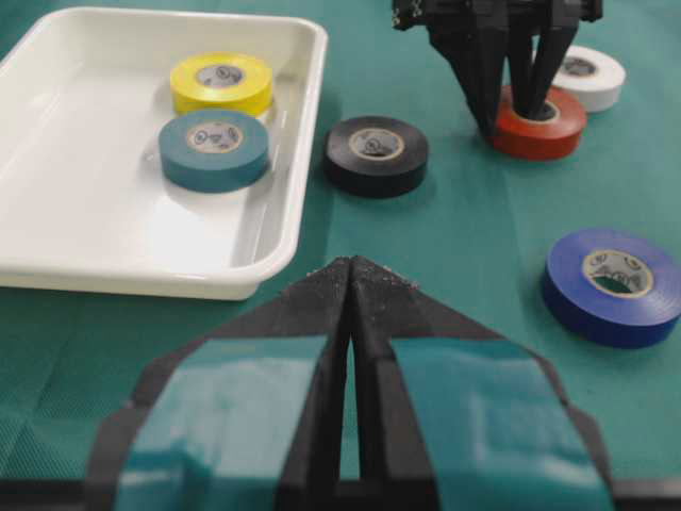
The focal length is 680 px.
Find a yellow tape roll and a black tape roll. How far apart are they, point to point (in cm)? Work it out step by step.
Yellow tape roll: pixel (226, 80), depth ≈ 46.8 cm
Black tape roll: pixel (377, 154), depth ≈ 42.5 cm
Offset in the image plane ≈ 11.7 cm
Depth offset = 46.8 − 42.5 = 4.3 cm
Distance = √(offset in the image plane² + depth offset²) = √(11.7² + 4.3²) = 12.5 cm
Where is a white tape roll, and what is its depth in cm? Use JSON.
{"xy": [590, 75], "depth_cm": 50.6}
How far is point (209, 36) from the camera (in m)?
0.514
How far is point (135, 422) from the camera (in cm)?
7.3
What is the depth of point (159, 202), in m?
0.401
